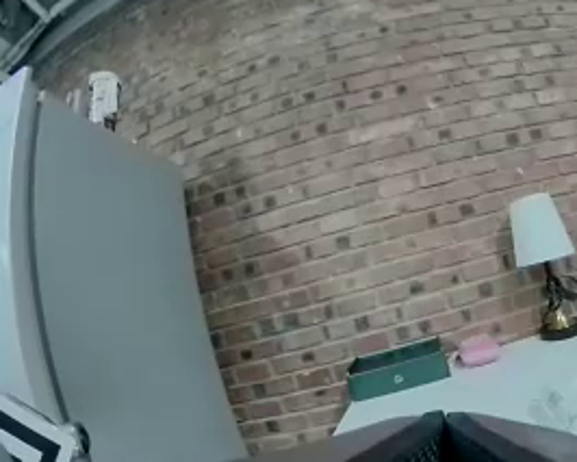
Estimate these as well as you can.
What is the distance between the camera and point <319, 322>?
Answer: 38.3 inches.
How far away from the viewer does point <220, 450> sit?
Answer: 33.3 inches.
Work out how far point <196, 63> is from the camera's viewpoint.
Answer: 49.9 inches.
